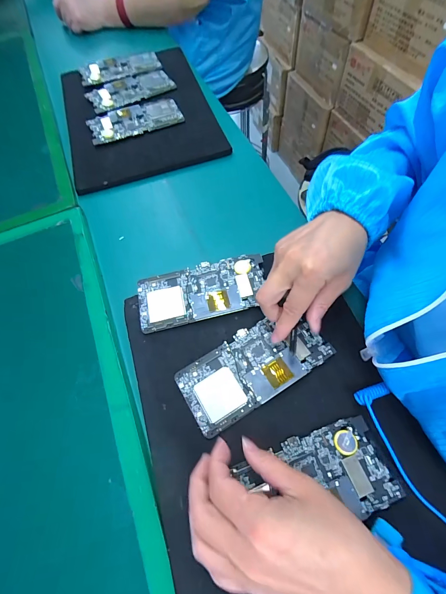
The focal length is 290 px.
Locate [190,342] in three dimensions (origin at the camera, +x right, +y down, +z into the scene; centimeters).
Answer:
(-3.5, 5.0, 32.3)

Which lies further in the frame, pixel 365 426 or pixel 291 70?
pixel 291 70

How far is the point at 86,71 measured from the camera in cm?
57.1

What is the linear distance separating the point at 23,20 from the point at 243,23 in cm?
56.7

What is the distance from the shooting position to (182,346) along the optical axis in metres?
0.322

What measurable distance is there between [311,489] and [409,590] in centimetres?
6.8

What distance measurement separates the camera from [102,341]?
0.326m

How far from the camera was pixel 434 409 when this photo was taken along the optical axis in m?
0.231

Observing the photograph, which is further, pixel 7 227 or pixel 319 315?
pixel 7 227

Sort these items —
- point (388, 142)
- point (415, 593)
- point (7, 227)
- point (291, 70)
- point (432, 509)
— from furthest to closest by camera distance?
point (291, 70) → point (7, 227) → point (388, 142) → point (432, 509) → point (415, 593)

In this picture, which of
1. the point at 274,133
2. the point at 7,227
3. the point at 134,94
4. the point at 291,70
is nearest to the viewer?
the point at 7,227

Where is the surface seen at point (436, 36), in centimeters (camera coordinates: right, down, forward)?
(50.4, -61.4, 69.2)

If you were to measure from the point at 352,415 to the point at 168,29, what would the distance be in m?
0.884

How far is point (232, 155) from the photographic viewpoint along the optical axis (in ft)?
1.545

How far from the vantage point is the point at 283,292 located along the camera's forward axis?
281mm

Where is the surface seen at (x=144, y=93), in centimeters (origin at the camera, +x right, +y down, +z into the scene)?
(-14.4, -37.4, 53.9)

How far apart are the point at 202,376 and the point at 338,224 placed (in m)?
0.201

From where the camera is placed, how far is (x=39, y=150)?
1.596 feet

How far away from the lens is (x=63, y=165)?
454 mm

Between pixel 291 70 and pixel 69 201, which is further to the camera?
pixel 291 70

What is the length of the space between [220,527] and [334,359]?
183 mm

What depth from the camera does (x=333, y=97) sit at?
1.018 meters

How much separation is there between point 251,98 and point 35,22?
0.632 meters
